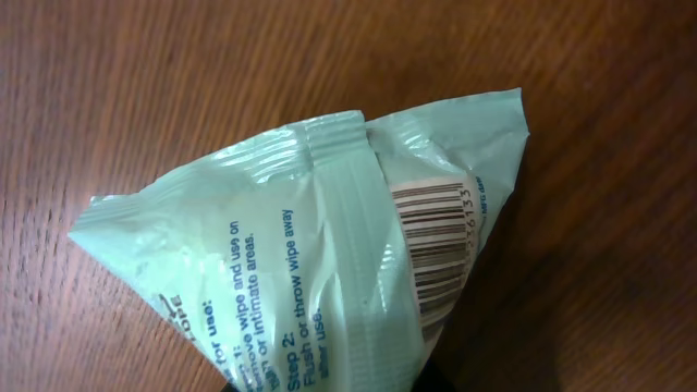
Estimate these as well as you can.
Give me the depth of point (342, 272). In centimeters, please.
5.6
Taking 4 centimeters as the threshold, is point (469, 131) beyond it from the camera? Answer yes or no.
Yes.
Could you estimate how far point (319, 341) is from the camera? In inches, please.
2.1
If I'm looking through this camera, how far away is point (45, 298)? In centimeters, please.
10.8
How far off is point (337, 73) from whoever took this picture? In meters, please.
0.080
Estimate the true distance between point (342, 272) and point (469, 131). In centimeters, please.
4.0
